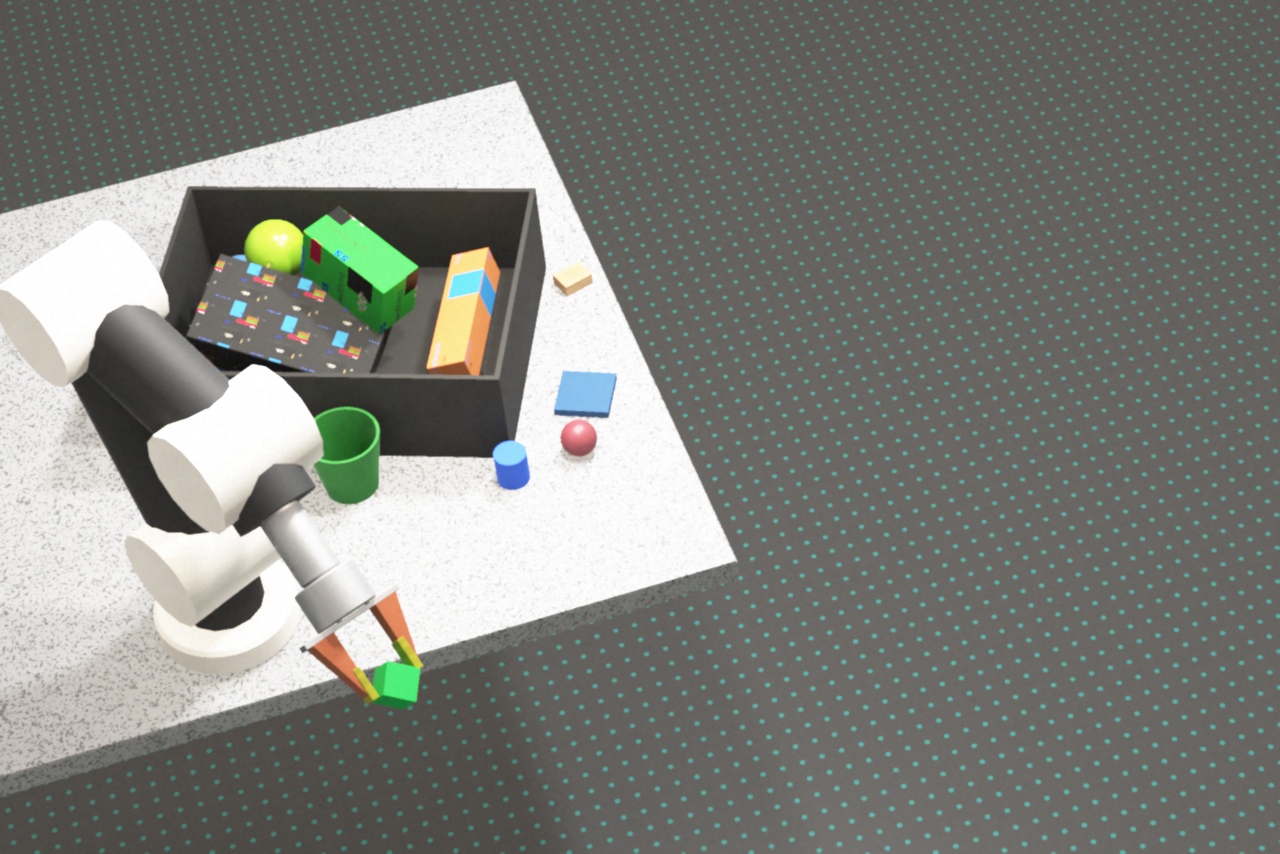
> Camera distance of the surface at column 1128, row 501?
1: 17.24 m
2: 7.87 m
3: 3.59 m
3
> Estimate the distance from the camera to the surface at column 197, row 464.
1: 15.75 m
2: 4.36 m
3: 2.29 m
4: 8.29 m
3
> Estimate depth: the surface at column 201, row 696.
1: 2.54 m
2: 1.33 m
1
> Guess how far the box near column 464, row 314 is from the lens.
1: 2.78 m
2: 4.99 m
1
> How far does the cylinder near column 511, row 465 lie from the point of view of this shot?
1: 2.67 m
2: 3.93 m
1
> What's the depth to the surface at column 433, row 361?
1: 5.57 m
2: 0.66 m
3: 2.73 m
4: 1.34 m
3
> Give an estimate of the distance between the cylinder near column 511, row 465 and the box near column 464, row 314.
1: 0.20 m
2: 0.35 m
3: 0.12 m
1
